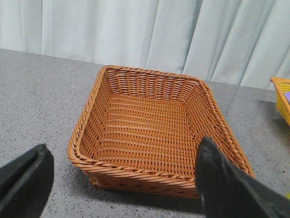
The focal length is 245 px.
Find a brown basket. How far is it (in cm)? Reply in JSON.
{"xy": [145, 135], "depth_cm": 44.8}
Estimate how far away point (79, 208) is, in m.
0.31
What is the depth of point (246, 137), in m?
0.51
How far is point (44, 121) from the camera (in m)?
0.46
